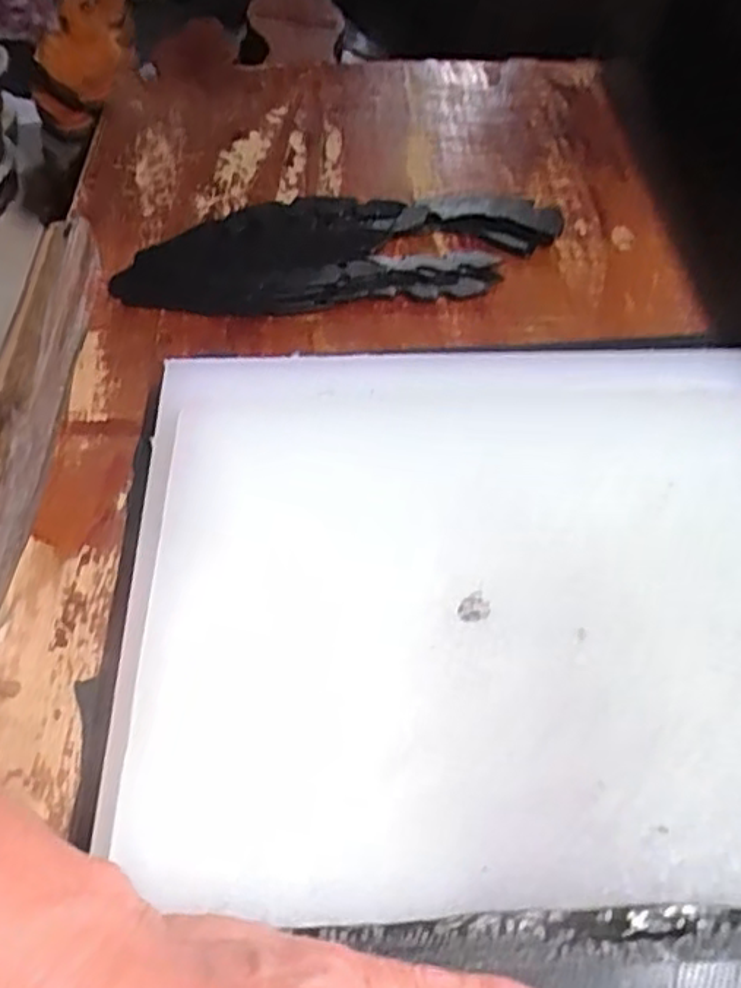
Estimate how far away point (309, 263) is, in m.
0.570
